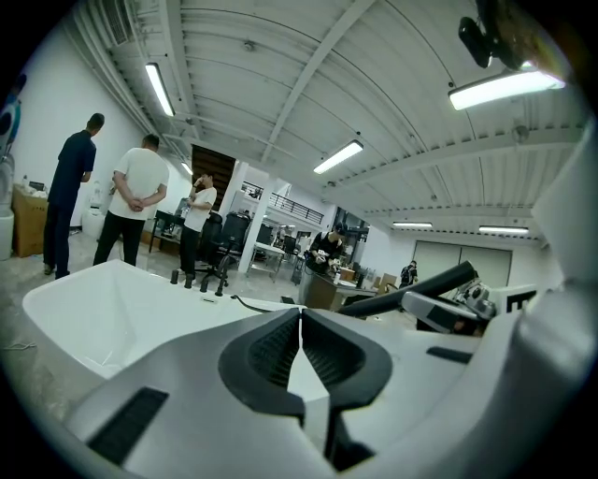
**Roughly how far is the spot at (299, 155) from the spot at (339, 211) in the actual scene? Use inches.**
127.5 inches.

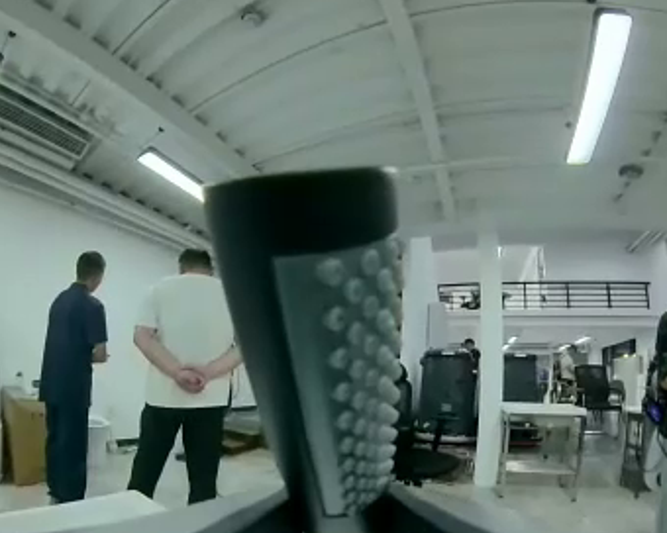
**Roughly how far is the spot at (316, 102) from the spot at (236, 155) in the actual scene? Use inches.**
37.1 inches.

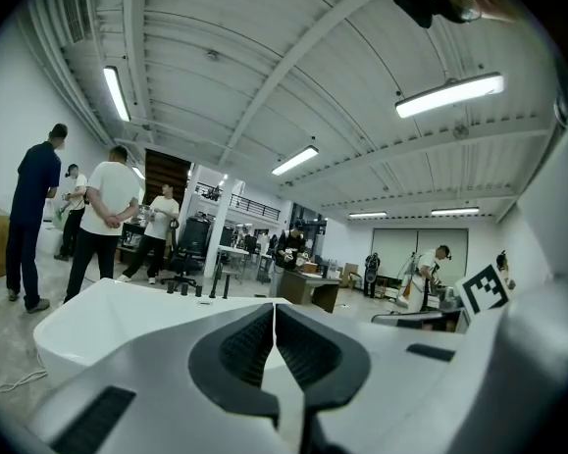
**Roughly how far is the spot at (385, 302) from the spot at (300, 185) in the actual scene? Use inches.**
175.7 inches.

